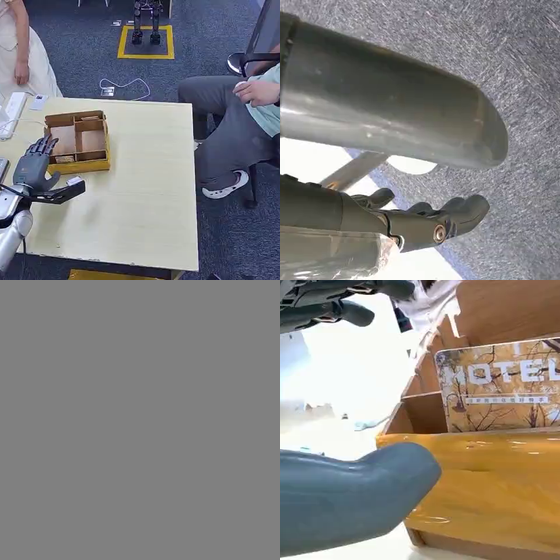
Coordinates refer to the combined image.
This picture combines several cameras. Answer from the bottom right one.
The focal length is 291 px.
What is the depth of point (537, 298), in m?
0.247
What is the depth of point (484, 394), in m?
0.117
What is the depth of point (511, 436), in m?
0.112
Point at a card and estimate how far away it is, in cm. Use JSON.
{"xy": [512, 385], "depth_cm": 11.0}
